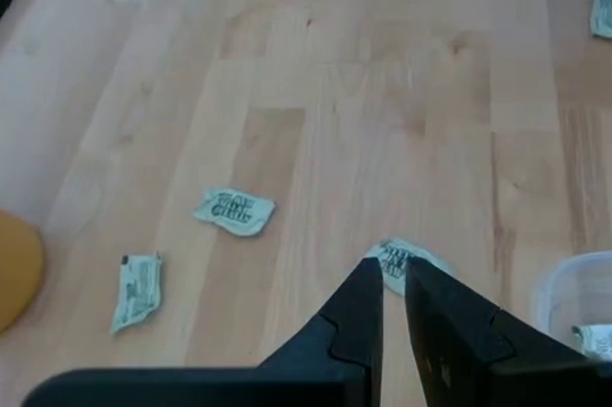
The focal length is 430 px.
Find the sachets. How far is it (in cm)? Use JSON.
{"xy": [234, 212], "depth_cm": 30.7}
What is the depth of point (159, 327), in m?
0.280
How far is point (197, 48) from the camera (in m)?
0.388
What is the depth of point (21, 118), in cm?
38.0
